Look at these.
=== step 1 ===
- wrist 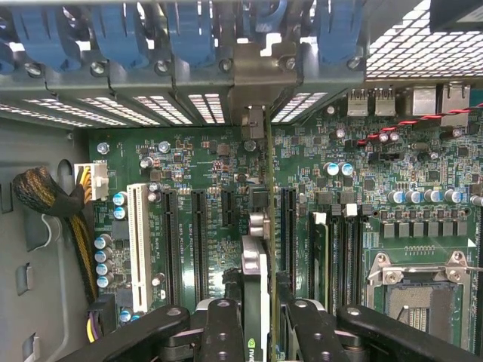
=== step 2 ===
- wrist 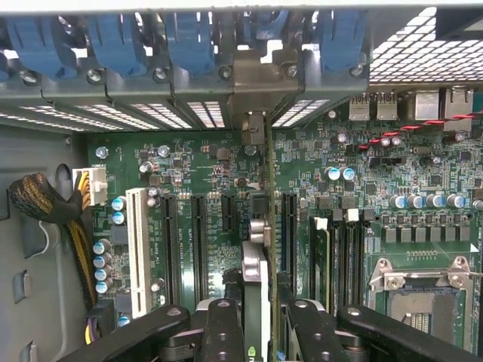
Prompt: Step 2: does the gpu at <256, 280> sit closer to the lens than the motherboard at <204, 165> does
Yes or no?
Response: Yes.

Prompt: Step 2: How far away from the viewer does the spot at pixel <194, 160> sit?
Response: Roughly 20.2 cm from the viewpoint.

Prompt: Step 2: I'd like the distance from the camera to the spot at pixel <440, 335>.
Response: Around 21.3 cm.

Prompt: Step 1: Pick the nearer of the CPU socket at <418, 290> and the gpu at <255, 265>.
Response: Going with the gpu.

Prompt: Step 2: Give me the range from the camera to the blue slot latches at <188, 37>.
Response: Estimated at 7.7 cm.

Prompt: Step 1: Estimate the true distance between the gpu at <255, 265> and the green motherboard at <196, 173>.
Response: About 9.5 cm, straight-line.

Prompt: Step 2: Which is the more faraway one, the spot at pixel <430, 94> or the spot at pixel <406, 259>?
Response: The spot at pixel <406, 259> lies farther out.

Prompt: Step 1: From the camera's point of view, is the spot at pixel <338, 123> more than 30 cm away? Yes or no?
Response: No.

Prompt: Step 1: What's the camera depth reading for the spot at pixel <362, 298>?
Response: Somewhere near 21.2 cm.

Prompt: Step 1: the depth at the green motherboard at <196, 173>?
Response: Looks like 20.5 cm.

